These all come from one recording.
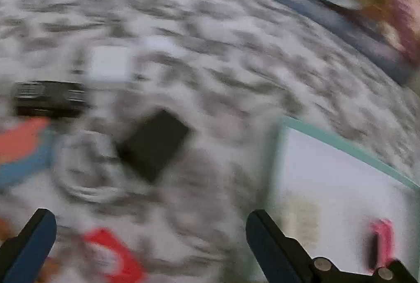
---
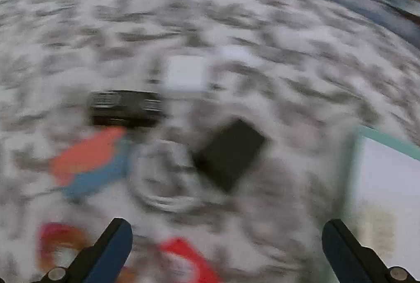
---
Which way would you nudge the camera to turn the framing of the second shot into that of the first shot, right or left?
right
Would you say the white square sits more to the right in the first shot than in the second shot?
no
